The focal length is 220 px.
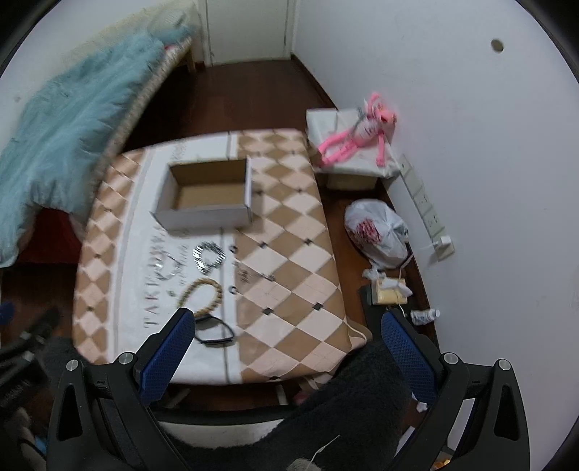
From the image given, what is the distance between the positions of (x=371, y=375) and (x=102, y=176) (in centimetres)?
87.2

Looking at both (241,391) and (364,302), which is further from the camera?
(364,302)

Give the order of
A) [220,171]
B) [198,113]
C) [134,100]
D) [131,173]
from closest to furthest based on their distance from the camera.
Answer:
[220,171], [131,173], [134,100], [198,113]

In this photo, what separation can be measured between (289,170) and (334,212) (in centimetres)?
51.8

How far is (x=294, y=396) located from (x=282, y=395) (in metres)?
0.075

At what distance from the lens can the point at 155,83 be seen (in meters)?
0.787

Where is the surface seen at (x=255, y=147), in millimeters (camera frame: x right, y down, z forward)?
(-79, -244, 511)

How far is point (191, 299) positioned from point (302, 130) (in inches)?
47.30

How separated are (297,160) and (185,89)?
1730 millimetres

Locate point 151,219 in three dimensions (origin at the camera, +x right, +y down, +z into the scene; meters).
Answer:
(-0.289, -0.057, 0.410)

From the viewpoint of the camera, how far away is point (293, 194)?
1.495 feet

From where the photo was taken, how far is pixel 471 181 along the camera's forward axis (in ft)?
1.535

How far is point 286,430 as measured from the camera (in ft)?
0.866

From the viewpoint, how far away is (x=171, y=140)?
113.4cm

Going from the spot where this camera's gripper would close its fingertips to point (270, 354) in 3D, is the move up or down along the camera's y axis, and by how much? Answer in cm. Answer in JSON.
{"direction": "down", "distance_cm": 13.6}

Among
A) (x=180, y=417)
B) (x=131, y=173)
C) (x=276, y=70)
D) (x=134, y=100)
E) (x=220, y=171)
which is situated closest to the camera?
(x=180, y=417)

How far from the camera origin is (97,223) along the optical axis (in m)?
0.394

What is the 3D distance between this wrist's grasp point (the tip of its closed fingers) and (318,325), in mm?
246

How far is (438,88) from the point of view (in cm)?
46.1

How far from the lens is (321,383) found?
0.346 meters

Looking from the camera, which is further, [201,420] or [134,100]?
[134,100]

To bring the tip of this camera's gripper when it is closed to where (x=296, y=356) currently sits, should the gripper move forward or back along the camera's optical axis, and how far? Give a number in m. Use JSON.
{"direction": "forward", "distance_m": 0.199}

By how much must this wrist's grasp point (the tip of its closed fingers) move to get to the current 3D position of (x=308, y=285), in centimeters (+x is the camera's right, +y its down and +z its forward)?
(3.4, 3.1, 24.9)

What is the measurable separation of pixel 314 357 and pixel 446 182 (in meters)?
0.661

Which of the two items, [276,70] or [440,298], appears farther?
[276,70]

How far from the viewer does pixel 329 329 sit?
34.9cm

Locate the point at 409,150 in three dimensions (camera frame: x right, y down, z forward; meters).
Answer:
(0.471, -0.369, 0.717)
